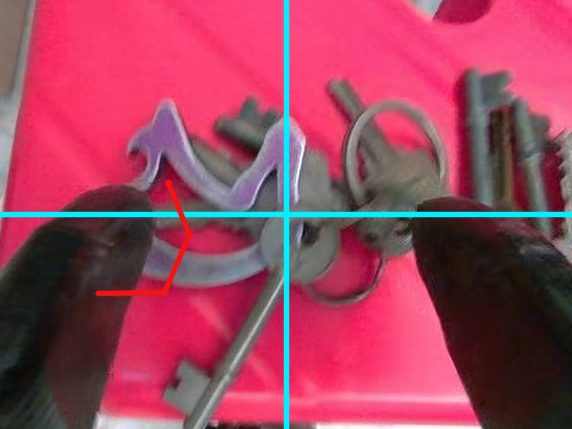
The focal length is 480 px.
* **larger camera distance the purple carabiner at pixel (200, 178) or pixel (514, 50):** Pixel (514, 50)
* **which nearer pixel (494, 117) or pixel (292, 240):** Pixel (292, 240)
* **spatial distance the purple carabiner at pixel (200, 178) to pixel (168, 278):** 3 centimeters
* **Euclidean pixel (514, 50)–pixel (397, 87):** 4 centimeters
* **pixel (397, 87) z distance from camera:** 14 centimeters
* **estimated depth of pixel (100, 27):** 14 centimeters
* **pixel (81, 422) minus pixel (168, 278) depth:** -5 centimeters
